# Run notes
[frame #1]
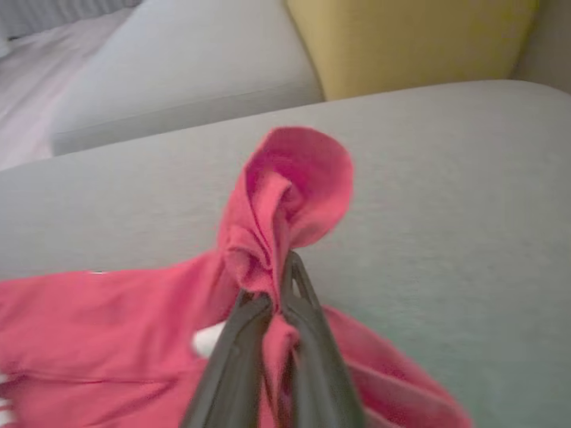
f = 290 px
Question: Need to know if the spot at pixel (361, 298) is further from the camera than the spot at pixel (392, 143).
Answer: No

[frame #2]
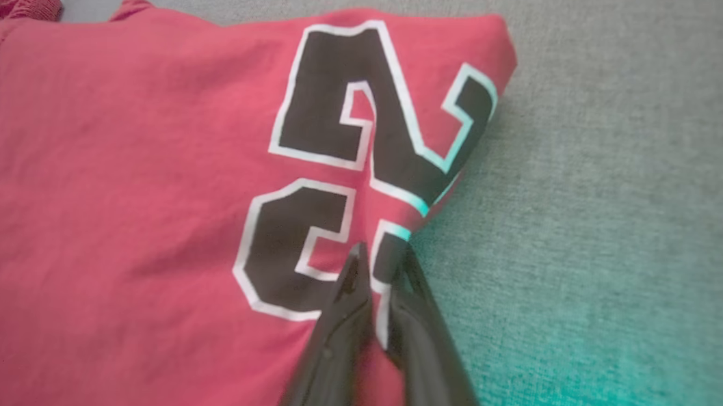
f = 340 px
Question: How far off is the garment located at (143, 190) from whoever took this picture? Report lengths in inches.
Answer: 4.2 inches from the camera.

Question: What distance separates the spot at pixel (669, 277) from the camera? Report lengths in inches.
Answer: Somewhere near 3.0 inches.

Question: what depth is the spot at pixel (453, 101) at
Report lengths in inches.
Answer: About 3.5 inches.

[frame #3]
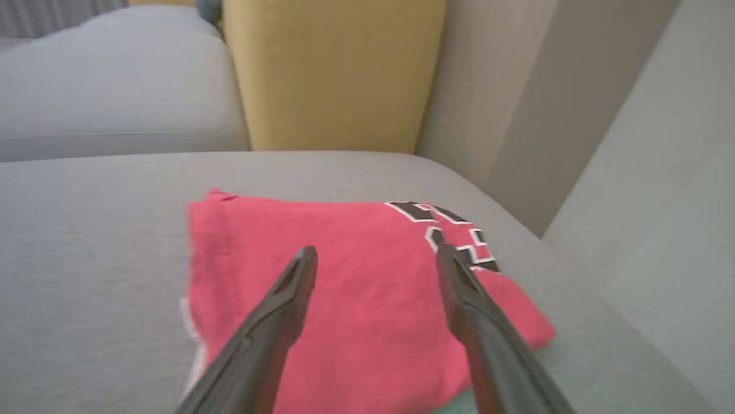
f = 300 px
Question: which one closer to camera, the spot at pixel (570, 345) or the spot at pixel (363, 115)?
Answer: The spot at pixel (570, 345) is nearer.

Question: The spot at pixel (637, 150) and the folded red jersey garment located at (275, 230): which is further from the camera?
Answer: The spot at pixel (637, 150), I'd say.

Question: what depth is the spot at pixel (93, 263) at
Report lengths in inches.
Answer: 7.5 inches.

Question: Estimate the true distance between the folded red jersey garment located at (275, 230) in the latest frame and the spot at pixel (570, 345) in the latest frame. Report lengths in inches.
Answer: approx 8.5 inches

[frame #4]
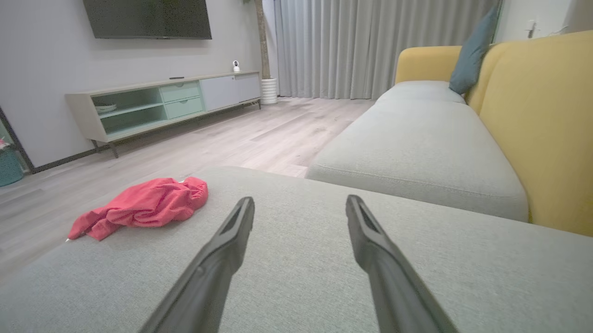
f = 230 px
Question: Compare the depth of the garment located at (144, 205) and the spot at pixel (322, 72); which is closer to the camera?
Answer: The garment located at (144, 205), it seems.

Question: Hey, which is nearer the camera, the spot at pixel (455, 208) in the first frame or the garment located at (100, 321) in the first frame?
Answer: The nearer one is the garment located at (100, 321) in the first frame.

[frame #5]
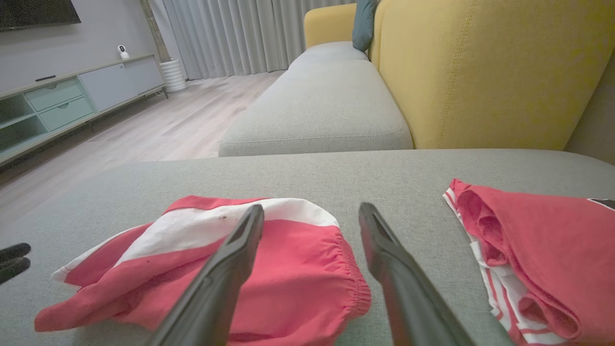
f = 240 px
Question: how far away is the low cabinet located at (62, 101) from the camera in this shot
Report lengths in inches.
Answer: Depth: 69.2 inches.

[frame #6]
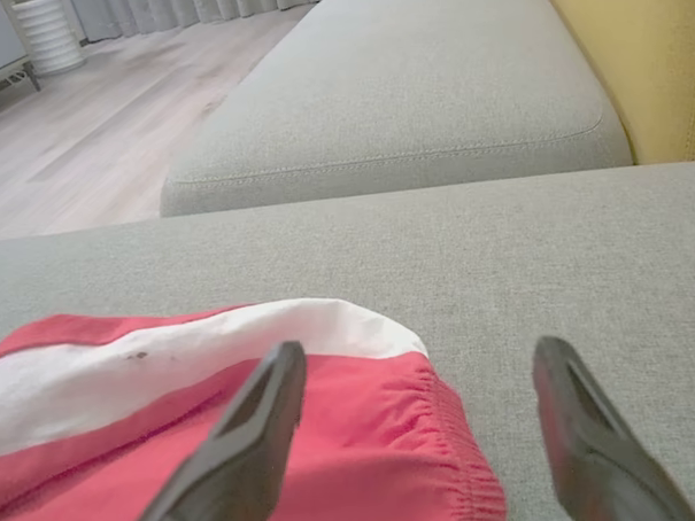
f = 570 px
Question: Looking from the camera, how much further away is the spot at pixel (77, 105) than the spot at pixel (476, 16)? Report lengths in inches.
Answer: The spot at pixel (77, 105) is farther by 65.8 inches.

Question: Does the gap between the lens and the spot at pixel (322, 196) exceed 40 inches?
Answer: No

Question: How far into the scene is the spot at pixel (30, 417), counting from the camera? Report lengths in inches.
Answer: Looks like 8.0 inches.

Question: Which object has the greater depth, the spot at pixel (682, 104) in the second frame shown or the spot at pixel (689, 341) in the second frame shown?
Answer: That's the spot at pixel (682, 104) in the second frame shown.

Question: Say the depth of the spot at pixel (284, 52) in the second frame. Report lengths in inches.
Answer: It's about 4.5 inches away.

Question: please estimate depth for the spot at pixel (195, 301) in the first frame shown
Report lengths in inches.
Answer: Roughly 7.5 inches from the viewpoint.

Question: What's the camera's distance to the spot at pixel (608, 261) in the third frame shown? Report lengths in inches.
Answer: It's about 21.9 inches away.

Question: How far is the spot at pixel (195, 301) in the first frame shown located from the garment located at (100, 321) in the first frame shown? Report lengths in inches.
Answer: 2.8 inches or so.

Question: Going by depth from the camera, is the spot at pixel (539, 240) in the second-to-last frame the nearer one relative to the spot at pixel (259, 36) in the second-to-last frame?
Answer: Yes

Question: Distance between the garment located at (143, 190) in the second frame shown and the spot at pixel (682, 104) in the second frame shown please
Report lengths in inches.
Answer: My estimate is 6.5 inches.

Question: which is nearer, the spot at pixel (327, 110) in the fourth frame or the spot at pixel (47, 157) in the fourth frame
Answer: The spot at pixel (47, 157) in the fourth frame, by the look of it.

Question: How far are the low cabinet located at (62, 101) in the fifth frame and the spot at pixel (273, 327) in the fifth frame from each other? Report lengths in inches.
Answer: My estimate is 102.9 inches.

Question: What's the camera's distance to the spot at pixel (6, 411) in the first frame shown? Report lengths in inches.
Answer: Its depth is about 6.3 inches.

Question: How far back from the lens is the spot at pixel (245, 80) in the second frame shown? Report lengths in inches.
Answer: Roughly 4.5 inches.

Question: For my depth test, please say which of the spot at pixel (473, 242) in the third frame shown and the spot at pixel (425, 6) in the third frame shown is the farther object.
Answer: My answer is the spot at pixel (425, 6) in the third frame shown.

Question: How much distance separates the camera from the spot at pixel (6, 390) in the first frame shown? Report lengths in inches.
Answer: Approximately 6.9 inches.

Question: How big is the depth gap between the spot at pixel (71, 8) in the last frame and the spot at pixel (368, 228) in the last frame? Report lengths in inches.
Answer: Looks like 141.1 inches.

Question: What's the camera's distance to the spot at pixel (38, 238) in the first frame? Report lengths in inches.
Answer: 10.9 inches from the camera.

